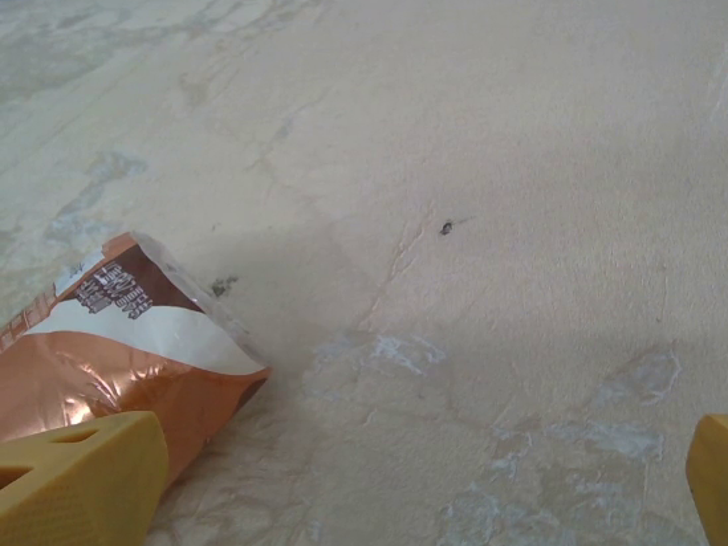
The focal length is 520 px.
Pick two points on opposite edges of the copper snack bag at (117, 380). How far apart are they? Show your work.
Real size ≈ 5.6 cm
Edge pixels: (36, 299), (195, 458)
Size in pixels = √((195 − 36)² + (458 − 299)²) = 225 px
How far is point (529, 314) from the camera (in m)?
0.18
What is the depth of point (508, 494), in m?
0.14
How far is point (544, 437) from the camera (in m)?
0.15
